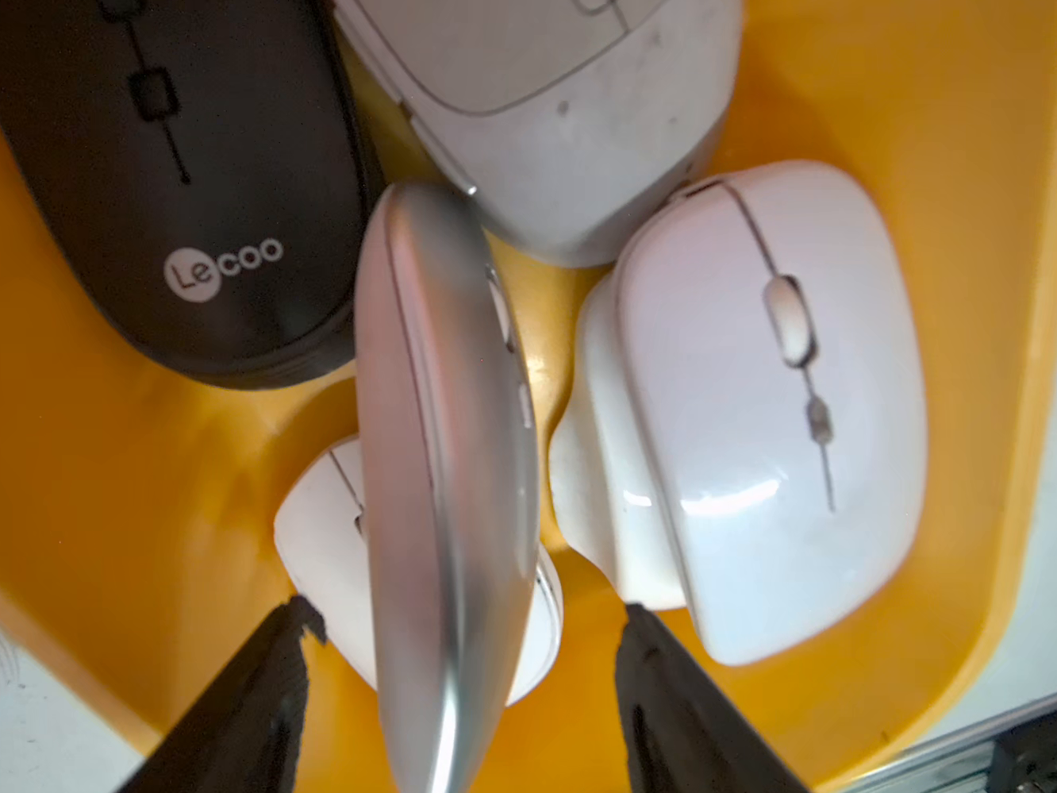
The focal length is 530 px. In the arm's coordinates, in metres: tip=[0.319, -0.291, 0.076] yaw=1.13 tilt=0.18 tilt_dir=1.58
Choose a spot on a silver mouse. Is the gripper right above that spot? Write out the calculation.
Silver mouse: at (436, 446)
Spot straight below the gripper: (459, 640)
Gap right in the image ≈ -0.004 m
Gap up in the image ≈ 0.038 m
Image right, in the arm's axes = (cos(yaw), sin(yaw)) = (cos(1.13), sin(1.13)) = (0.427, 0.904)
Image up, in the arm's axes = (-sin(yaw), cos(yaw)) = (-0.904, 0.427)
Move = gap right * image right + gap up * image up = -0.004 * (0.427, 0.904) + 0.038 * (-0.904, 0.427) = (-0.036, 0.013) m
Target = tip + move = (0.319, -0.291) + (-0.036, 0.013) = (0.283, -0.278) m
Length of the move = sqrt((-0.036)^2 + 0.013^2) = 0.038 m
Lined up (within 0.02 m)? 0.038 >= 0.02, so no
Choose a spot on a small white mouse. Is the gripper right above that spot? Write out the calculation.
Small white mouse: at (320, 529)
Spot straight below the gripper: (459, 640)
Gap right in the image ≈ -0.028 m
Gap up in the image ≈ -0.008 m, after correcting for the viewing angle (in raw pixels, the point is above the landing spot)
Image right, in the arm's axes = (cos(yaw), sin(yaw)) = (cos(1.13), sin(1.13)) = (0.427, 0.904)
Image up, in the arm's axes = (-sin(yaw), cos(yaw)) = (-0.904, 0.427)
Move = gap right * image right + gap up * image up = -0.028 * (0.427, 0.904) + (-0.008) * (-0.904, 0.427) = (-0.005, -0.029) m
Target = tip + move = (0.319, -0.291) + (-0.005, -0.029) = (0.314, -0.320) m
Length of the move = sqrt((-0.005)^2 + (-0.029)^2) = 0.029 m
Lined up (within 0.02 m)? 0.029 >= 0.02, so no
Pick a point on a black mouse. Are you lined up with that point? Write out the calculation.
Black mouse: at (158, 120)
Spot straight below the gripper: (459, 640)
Gap right in the image ≈ -0.044 m
Gap up in the image ≈ 0.081 m
Image right, in the arm's axes = (cos(yaw), sin(yaw)) = (cos(1.13), sin(1.13)) = (0.427, 0.904)
Image up, in the arm's axes = (-sin(yaw), cos(yaw)) = (-0.904, 0.427)
Move = gap right * image right + gap up * image up = -0.044 * (0.427, 0.904) + 0.081 * (-0.904, 0.427) = (-0.092, -0.005) m
Target = tip + move = (0.319, -0.291) + (-0.092, -0.005) = (0.227, -0.296) m
Length of the move = sqrt((-0.092)^2 + (-0.005)^2) = 0.092 m
Lined up (within 0.02 m)? 0.092 >= 0.02, so no
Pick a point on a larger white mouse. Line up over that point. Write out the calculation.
Larger white mouse: at (760, 408)
Spot straight below the gripper: (459, 640)
Gap right in the image ≈ 0.058 m
Gap up in the image ≈ 0.034 m
Image right, in the arm's axes = (cos(yaw), sin(yaw)) = (cos(1.13), sin(1.13)) = (0.427, 0.904)
Image up, in the arm's axes = (-sin(yaw), cos(yaw)) = (-0.904, 0.427)
Move = gap right * image right + gap up * image up = 0.058 * (0.427, 0.904) + 0.034 * (-0.904, 0.427) = (-0.006, 0.067) m
Target = tip + move = (0.319, -0.291) + (-0.006, 0.067) = (0.313, -0.224) m
Length of the move = sqrt((-0.006)^2 + 0.067^2) = 0.067 m
Lined up to begin with (within 0.02 m)? 0.067 >= 0.02, so no
